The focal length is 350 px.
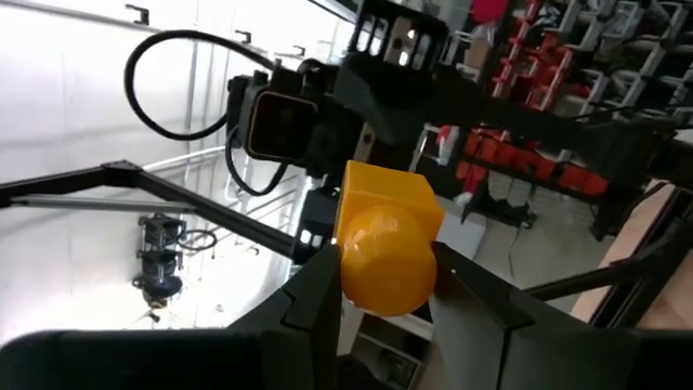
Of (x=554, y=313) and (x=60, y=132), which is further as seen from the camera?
(x=60, y=132)

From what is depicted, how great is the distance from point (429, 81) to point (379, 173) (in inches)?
4.66

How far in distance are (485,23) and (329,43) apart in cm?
235.7

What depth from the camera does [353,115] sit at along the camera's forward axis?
9.21 inches

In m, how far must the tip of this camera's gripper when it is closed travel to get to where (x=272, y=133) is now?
0.158

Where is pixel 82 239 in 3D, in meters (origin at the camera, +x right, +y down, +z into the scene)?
(-1.712, 0.270, 2.238)

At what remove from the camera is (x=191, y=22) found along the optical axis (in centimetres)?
242.0

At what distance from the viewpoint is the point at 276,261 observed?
14.589ft

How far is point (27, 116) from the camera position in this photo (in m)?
1.750

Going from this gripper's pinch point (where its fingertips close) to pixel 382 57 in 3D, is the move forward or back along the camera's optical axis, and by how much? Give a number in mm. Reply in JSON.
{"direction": "forward", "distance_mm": 108}

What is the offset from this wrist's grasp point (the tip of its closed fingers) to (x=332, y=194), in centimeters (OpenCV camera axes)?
(-2.0, -2.1, 12.2)

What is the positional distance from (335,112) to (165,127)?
2713mm

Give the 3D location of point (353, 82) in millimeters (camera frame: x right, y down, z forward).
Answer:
(3, -66, 201)

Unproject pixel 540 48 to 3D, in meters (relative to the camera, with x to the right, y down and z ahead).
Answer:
(1.041, -0.808, 1.869)

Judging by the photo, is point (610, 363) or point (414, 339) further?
point (414, 339)

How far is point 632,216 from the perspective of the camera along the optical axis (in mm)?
625

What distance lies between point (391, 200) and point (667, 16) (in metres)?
2.281

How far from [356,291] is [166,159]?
2.946 metres

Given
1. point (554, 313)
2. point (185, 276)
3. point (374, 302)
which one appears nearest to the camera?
point (554, 313)

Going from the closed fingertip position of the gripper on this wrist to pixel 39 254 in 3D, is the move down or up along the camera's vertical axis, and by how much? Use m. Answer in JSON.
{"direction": "down", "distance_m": 0.308}

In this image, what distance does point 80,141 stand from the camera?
203.0 cm

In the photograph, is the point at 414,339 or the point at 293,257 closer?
the point at 293,257

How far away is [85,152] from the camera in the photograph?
81.55 inches

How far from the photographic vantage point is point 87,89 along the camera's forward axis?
196.3 cm

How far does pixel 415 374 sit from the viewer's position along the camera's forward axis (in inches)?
186.50

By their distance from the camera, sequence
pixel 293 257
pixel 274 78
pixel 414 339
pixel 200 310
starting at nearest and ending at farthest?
pixel 274 78 → pixel 293 257 → pixel 200 310 → pixel 414 339

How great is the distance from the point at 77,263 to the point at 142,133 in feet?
3.111
